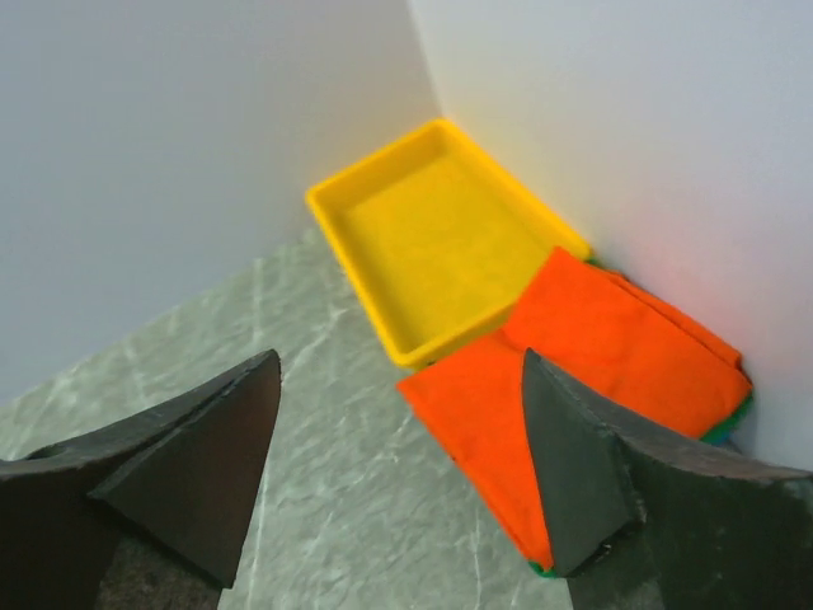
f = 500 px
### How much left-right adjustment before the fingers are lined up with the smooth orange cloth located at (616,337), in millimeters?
Right 189 millimeters.

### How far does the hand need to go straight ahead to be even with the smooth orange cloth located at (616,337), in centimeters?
19.1 centimeters.

